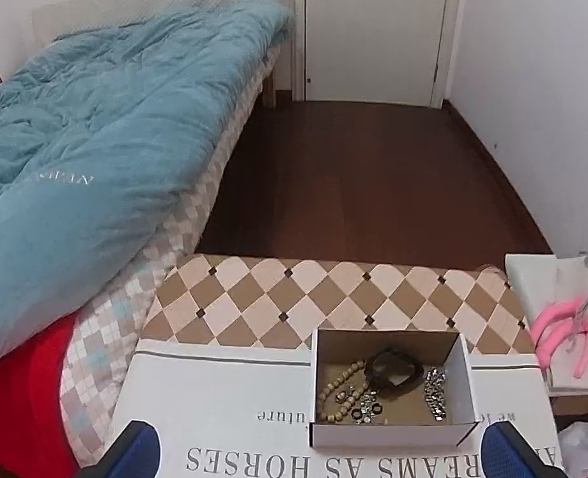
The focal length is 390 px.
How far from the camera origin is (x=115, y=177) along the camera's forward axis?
562mm

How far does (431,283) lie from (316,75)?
195.6cm

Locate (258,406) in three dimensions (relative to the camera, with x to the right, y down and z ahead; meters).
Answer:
(-0.044, 0.198, 0.437)

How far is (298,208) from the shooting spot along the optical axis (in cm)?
148.1

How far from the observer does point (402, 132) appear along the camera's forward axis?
200.5 centimetres

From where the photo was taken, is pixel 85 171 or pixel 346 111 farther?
pixel 346 111

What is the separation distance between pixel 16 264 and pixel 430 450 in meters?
0.567

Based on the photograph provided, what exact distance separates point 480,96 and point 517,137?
0.455m

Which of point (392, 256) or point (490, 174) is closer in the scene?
point (392, 256)

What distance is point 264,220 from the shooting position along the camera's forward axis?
1.425m

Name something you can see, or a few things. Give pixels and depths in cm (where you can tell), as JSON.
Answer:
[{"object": "dark bracelet", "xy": [395, 371]}, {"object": "shallow cardboard box", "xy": [463, 374], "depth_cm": 39.5}, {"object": "cloth-covered table", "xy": [252, 470], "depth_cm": 37.6}, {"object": "blue quilt", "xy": [47, 208], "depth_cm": 48.2}, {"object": "beige bead string", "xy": [340, 383]}, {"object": "sparkly silver chain", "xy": [435, 393]}]

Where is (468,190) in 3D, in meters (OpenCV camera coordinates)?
(0.756, -0.237, 1.600)

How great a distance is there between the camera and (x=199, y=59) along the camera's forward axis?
102.9cm

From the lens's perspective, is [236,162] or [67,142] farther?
[236,162]

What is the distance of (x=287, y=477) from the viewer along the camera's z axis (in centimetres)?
36.9

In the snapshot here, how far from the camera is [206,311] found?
1.814ft

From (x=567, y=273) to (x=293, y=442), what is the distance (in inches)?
36.24

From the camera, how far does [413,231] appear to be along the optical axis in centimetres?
137.7
